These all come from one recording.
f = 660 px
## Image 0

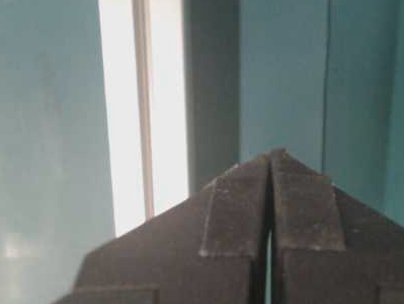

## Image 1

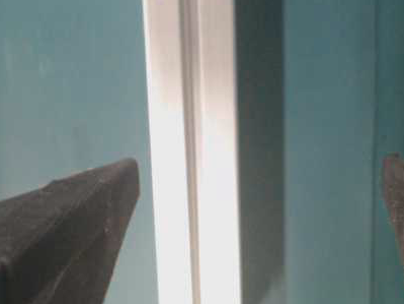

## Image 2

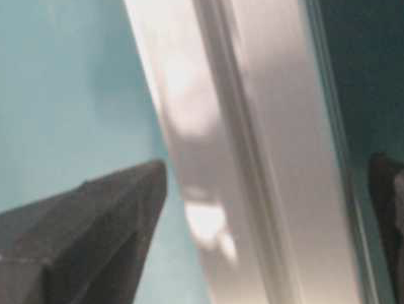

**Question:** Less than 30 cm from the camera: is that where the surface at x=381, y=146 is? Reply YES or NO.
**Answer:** YES

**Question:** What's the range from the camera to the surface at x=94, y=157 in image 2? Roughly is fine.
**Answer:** Looking through the camera, the surface at x=94, y=157 in image 2 is about 18 cm away.

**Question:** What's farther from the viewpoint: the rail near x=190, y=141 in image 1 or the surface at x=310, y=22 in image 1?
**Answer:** Between the rail near x=190, y=141 in image 1 and the surface at x=310, y=22 in image 1, the more distant from the lens is the surface at x=310, y=22 in image 1.

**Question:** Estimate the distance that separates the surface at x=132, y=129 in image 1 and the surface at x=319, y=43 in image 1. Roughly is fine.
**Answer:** distance from the surface at x=132, y=129 in image 1 to the surface at x=319, y=43 in image 1 is roughly 8 cm

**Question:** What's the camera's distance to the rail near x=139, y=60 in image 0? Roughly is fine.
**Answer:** The depth at the rail near x=139, y=60 in image 0 is 24 cm.

